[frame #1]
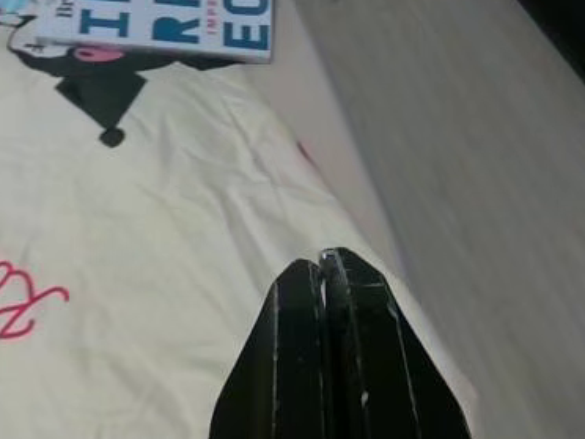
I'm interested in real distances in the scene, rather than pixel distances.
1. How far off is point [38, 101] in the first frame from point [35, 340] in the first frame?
approximately 18.6 cm
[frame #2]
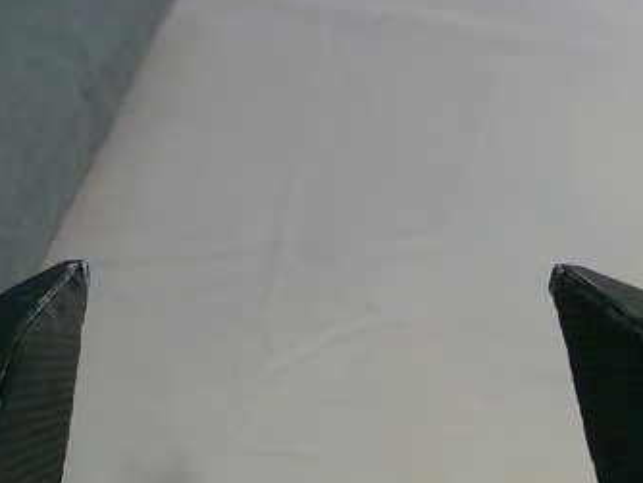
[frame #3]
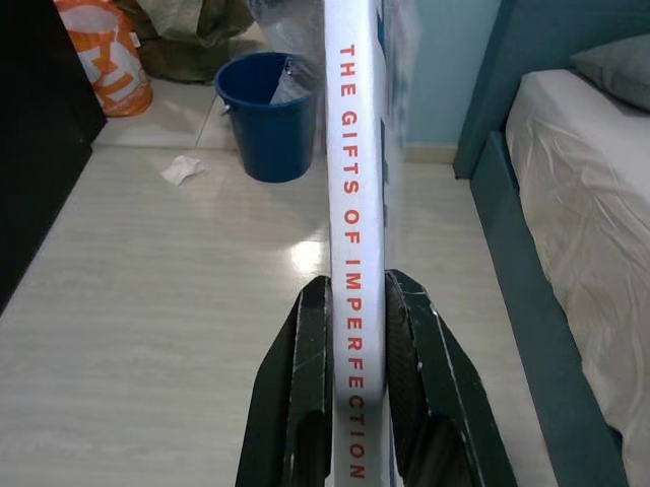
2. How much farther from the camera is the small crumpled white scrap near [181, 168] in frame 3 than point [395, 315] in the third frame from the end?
116.9 cm
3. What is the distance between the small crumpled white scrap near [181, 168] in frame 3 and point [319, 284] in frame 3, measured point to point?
approximately 126.3 cm
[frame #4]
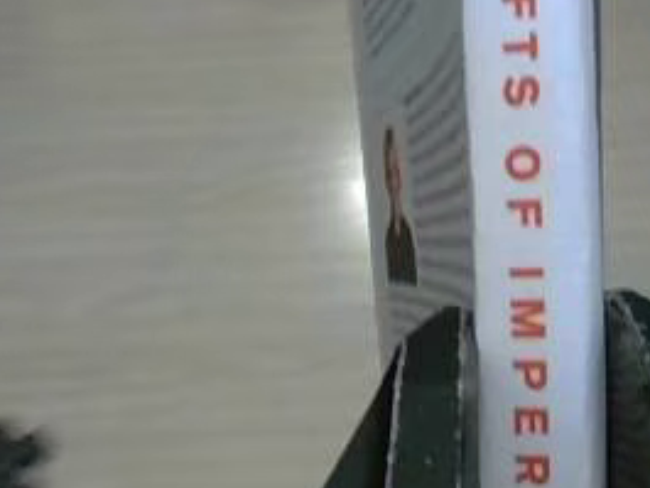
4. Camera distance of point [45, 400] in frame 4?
approximately 101.5 cm
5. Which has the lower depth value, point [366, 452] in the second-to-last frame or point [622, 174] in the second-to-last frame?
point [366, 452] in the second-to-last frame
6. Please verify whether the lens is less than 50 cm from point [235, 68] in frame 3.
no
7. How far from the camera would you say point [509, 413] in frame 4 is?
approximately 9.0 cm
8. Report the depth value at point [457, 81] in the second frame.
approximately 60.7 cm
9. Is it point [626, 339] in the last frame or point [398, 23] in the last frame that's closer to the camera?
point [626, 339] in the last frame
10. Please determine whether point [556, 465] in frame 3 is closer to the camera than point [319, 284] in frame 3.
no
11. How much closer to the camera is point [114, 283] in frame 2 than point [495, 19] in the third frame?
48.0 cm
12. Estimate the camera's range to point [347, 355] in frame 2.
approximately 45.1 cm
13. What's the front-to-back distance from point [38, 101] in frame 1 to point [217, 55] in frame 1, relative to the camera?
approximately 7.7 cm
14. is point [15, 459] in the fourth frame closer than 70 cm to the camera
no
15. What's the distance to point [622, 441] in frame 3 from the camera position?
approximately 58.1 cm
